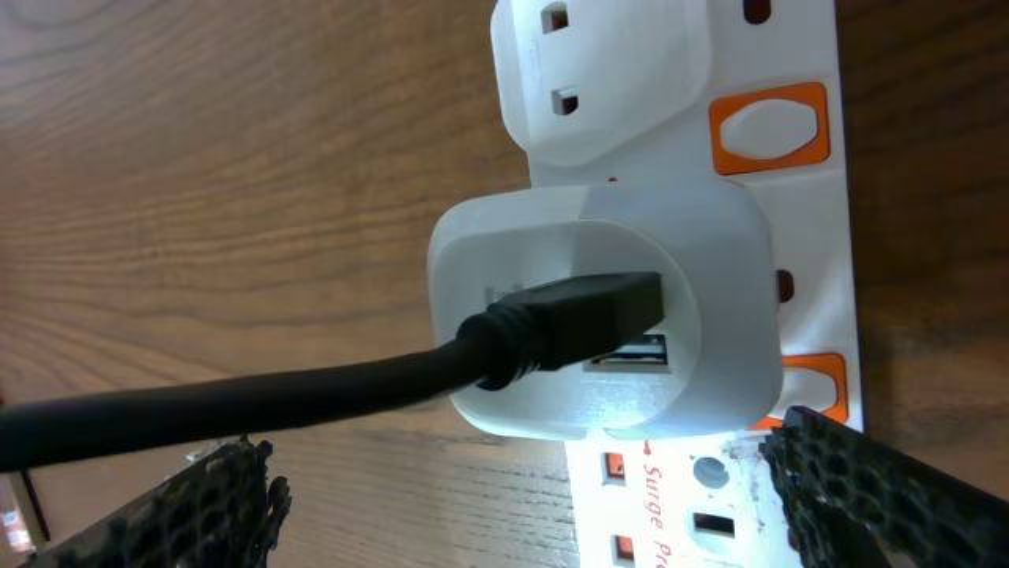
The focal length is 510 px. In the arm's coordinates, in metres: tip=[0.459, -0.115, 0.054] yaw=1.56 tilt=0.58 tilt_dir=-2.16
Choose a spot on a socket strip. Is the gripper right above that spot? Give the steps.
Socket strip: pixel (678, 504)
Spot straight below the gripper: (522, 448)
Gap right in the image ≈ 0.026 m
Gap up in the image ≈ -0.022 m
Image right, in the arm's axes = (cos(yaw), sin(yaw)) = (cos(1.56), sin(1.56)) = (0.011, 1.000)
Image up, in the arm's axes = (-sin(yaw), cos(yaw)) = (-1.000, 0.011)
Move = gap right · image right + gap up · image up = 0.026 · (0.011, 1.000) + (-0.022) · (-1.000, 0.011) = (0.022, 0.026) m
New position = tip + move = (0.459, -0.115) + (0.022, 0.026) = (0.481, -0.089) m
Distance to move = √(0.022² + 0.026²) = 0.034 m
Lined up (within 0.02 m)? 0.034 ≥ 0.02, so no
